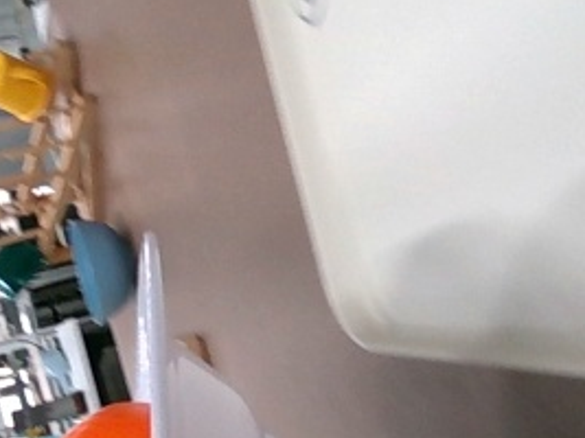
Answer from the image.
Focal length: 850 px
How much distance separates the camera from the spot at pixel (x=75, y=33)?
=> roughly 102.2 cm
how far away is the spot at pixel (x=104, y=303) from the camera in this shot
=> roughly 100.5 cm
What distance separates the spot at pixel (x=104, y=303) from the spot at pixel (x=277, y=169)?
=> roughly 56.7 cm
